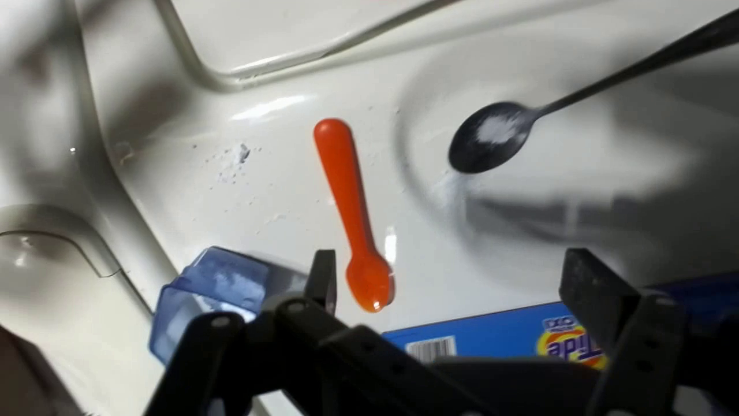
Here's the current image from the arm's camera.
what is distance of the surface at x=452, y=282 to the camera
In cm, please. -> 33.6 centimetres, roughly.
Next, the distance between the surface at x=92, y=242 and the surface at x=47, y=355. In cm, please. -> That's roughly 16.0 centimetres.
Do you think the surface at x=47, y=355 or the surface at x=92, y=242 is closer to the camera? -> Closer: the surface at x=92, y=242
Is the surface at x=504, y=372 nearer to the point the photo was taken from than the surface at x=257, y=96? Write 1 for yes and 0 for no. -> 1
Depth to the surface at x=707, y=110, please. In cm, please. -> The depth is 25.6 centimetres.
